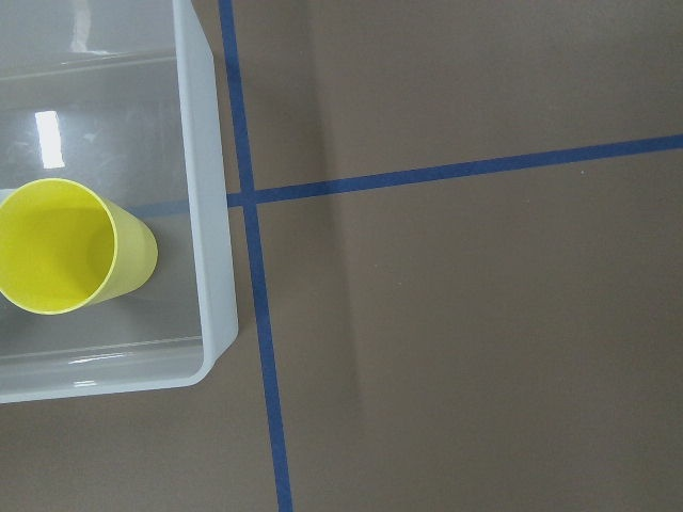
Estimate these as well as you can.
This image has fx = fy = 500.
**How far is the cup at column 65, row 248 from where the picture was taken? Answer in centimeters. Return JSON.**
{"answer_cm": 33.0}

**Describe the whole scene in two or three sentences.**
A translucent whitish plastic container sits on the left side of a brownish-grey surface, with a yellow cup inside it. Dark blue lines cross on the surface, and the right side is empty.

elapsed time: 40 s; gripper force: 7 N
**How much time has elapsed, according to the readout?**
The elapsed time is 40 s.

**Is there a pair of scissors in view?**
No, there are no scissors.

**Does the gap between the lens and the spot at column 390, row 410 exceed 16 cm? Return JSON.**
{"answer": true}

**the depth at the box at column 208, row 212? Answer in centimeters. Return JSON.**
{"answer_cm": 29.3}

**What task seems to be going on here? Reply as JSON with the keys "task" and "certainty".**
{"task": "placing a yellow cup in a translucent container or taking it out", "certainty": "low"}

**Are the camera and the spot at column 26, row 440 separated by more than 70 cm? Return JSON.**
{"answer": false}

